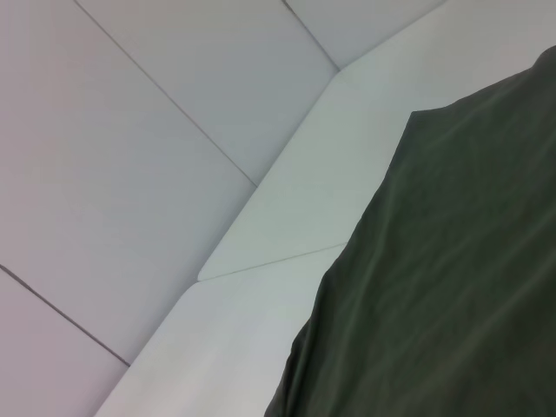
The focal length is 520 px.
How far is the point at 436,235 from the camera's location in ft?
1.464

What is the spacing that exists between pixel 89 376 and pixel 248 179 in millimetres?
449

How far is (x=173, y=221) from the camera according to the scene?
917 millimetres

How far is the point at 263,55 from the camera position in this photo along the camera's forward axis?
1.098 meters

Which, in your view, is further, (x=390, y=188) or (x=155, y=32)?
(x=155, y=32)

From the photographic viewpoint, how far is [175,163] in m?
0.939

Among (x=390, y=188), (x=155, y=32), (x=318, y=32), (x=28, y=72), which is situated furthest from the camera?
(x=318, y=32)

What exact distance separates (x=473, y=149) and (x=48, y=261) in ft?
2.006

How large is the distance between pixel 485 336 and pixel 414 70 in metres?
0.588

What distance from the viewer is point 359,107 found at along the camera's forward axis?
2.957 feet

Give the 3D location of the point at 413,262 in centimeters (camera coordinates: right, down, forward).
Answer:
(10.9, 4.3, 44.2)

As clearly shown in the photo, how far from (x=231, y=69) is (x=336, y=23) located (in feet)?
0.825

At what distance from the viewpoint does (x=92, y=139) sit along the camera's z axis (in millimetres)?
854

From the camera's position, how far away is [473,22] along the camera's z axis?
80.0 cm

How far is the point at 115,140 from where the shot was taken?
877 mm

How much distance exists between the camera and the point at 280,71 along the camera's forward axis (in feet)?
3.674

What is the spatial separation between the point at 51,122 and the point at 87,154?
69 millimetres

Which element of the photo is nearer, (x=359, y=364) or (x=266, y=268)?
(x=359, y=364)

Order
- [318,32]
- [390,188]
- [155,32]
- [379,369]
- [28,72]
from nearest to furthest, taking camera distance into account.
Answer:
[379,369]
[390,188]
[28,72]
[155,32]
[318,32]

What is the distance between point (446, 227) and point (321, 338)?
5.59 inches

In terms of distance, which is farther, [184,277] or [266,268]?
[184,277]

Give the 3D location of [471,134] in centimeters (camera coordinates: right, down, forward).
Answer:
(18.8, -7.7, 52.9)

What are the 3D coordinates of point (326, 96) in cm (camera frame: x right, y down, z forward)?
(9.3, -24.6, 113.0)
